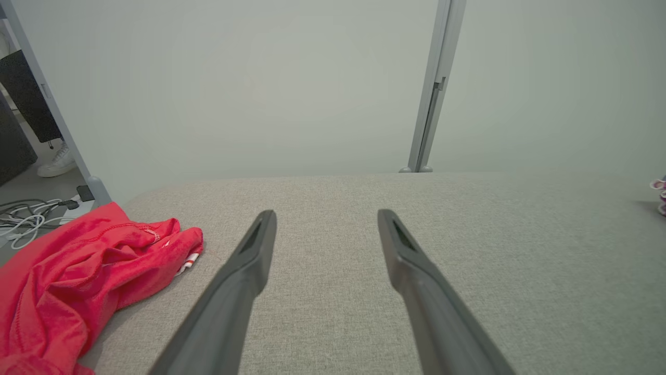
Measured from the camera, the surface at (588, 198) is 41.7 cm away.
The 3D distance between the surface at (606, 247) and the surface at (248, 25) comes to 76.4 cm.
The camera's distance to the surface at (187, 113) comes out to 67.8 cm.
The camera's distance to the surface at (606, 247) comes out to 30.9 cm.
Of the surface at (248, 25) and the surface at (100, 355), the lower depth value goes to the surface at (100, 355).
From the lens, the surface at (350, 151) is about 77.0 cm away.
The depth of the surface at (593, 192) is 43.6 cm.
